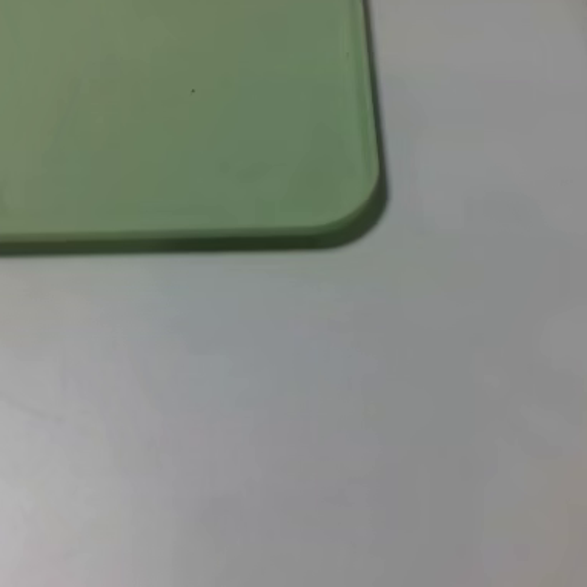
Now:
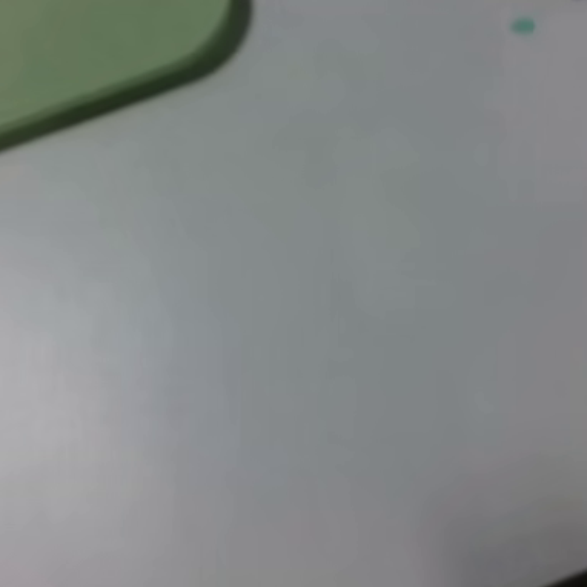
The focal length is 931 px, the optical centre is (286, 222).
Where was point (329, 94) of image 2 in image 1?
[432, 294]
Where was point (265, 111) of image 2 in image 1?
[372, 290]
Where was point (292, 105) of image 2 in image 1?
[397, 293]
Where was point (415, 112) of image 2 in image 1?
[503, 333]
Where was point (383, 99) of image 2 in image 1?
[478, 313]
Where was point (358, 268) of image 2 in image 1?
[417, 450]
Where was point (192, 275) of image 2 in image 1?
[268, 408]
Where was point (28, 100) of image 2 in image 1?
[176, 219]
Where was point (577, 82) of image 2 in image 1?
out of view
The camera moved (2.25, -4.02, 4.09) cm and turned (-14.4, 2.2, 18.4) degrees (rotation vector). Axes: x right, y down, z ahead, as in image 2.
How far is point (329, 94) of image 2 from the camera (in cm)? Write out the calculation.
In image 1: (432, 294)
Lens distortion: small
With the camera's turn undone = (432, 294) rotated by (14.4, -2.2, -18.4) degrees = (376, 17)
Parallax in y = 17 - 94 = -77 px
Pixels from centre = 17 - 222 = -205 px
Depth = (focal length * move down - pixels from centre * move ahead) / parallax = (931 * (-4.02) - (-205) * 4.09) / (-77) = (-3742.62 - (-838.45)) / (-77) = -2904.17 / (-77) = 37.7 cm
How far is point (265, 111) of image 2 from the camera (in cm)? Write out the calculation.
In image 1: (372, 290)
Lens distortion: small
With the camera's turn undone = (372, 290) rotated by (14.4, -2.2, -18.4) degrees = (317, 33)
Parallax in y = 33 - 111 = -78 px
Pixels from centre = 33 - 222 = -189 px
Depth = (focal length * move down - pixels from centre * move ahead) / parallax = (931 * (-4.02) - (-189) * 4.09) / (-78) = (-3742.62 - (-773.01)) / (-78) = -2969.61 / (-78) = 38.1 cm
